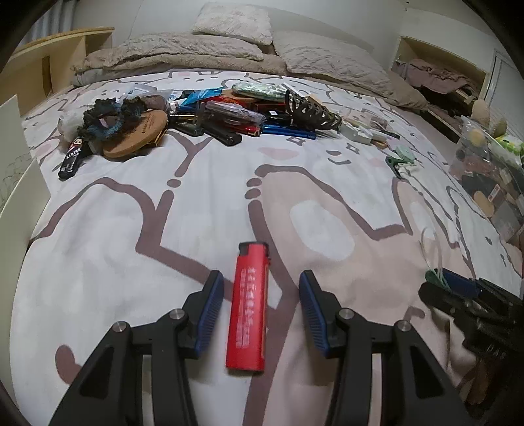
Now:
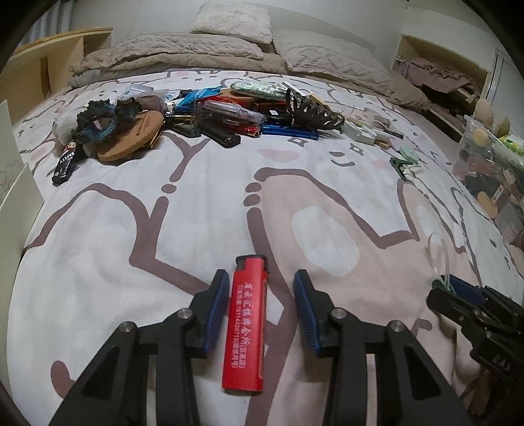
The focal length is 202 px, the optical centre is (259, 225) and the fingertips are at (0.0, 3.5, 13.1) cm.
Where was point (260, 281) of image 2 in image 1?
[263, 266]
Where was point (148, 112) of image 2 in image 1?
[152, 112]
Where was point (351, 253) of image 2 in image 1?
[346, 242]
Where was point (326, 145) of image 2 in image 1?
[324, 144]
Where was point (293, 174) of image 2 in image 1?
[292, 171]
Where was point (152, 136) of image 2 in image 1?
[157, 134]
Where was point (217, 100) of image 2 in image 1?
[219, 100]
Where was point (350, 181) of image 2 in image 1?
[346, 178]
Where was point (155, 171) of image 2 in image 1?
[160, 167]
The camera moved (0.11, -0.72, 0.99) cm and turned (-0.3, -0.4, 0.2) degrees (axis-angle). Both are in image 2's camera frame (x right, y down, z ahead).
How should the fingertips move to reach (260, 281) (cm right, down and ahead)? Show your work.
In image 1: (263, 266)
Lens distortion: too large to triangulate
Estimated depth: about 10.7 cm
Right of the camera = (x - centre x) * depth / focal length = (260 - 259) * 10.7 / 202 = 0.1 cm
Down from the camera = (y - centre y) * depth / focal length = (281 - 225) * 10.7 / 202 = 3.0 cm
From the fingertips = (right, down, depth) - fingertips = (0.1, 3.0, 10.7) - (0.0, 3.5, 13.1) = (0.1, -0.5, -2.4) cm
If I closed now, would that point be between the fingertips? maybe
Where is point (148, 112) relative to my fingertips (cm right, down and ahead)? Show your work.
In image 1: (152, 112)
Lens distortion: too large to triangulate
Estimated depth: about 20.9 cm
Right of the camera: about -15.0 cm
Down from the camera: about -15.0 cm
From the fingertips = (right, down, depth) - fingertips = (-15.0, -15.0, 20.9) - (0.0, 3.5, 13.1) = (-15.0, -18.5, 7.8) cm
If I closed now, would that point be between the fingertips? no
